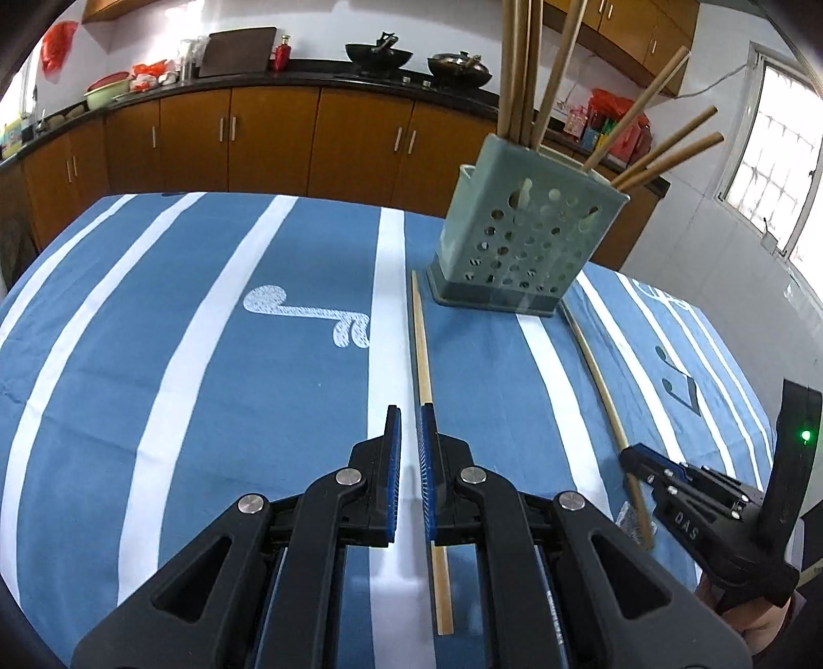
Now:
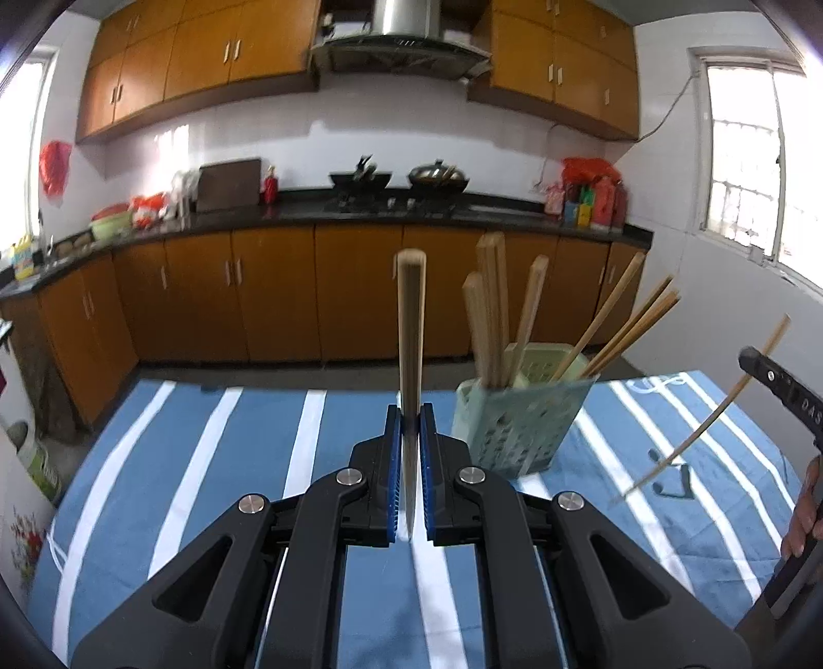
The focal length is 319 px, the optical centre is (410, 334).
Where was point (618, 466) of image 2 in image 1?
[625, 345]
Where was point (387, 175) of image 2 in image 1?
[407, 54]
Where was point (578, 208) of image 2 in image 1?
[598, 137]
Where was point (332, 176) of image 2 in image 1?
[349, 47]
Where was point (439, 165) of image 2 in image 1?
[463, 55]
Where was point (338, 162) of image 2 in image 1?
[357, 39]
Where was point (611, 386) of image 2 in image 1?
[617, 276]
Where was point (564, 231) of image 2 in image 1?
[579, 150]
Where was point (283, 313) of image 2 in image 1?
[272, 173]
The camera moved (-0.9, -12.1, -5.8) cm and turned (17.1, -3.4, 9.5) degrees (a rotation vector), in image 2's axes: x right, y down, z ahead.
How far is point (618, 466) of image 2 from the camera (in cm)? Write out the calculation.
Match in image 1: (625, 345)
Lens distortion: too large to triangulate
Depth ≈ 33.4 cm
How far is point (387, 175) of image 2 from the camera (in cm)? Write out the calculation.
Match in image 1: (407, 54)
Lens distortion: too large to triangulate
Depth ≈ 138.5 cm
